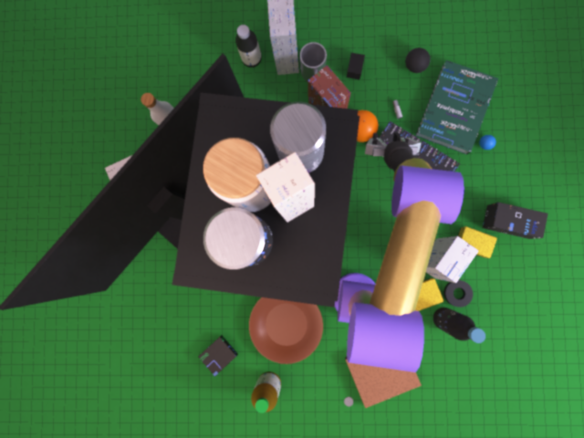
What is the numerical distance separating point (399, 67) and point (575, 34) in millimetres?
493

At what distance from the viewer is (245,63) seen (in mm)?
1179

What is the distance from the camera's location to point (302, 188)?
40.0 cm

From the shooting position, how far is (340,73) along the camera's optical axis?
46.44 inches

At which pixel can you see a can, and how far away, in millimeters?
(299, 133), 487 millimeters

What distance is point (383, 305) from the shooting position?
645 millimetres

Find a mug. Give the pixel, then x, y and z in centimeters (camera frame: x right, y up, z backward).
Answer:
(312,58), at (5.8, 45.3, -117.5)

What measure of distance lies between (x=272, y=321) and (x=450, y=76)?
0.83m

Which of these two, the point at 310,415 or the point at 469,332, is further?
the point at 310,415

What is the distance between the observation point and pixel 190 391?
3.708 feet

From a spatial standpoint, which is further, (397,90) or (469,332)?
(397,90)

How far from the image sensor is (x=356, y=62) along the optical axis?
44.84 inches

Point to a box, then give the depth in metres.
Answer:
(218,355), 1.107 metres

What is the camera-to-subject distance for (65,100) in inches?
47.84

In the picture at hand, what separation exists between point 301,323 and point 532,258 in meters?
0.64

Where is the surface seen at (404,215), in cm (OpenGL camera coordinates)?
(19.2, 0.5, -70.8)

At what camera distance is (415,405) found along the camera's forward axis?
43.21 inches

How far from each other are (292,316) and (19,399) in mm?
793

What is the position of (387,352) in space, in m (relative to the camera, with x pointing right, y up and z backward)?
(0.141, -0.197, -0.613)

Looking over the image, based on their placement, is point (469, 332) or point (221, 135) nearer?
point (221, 135)
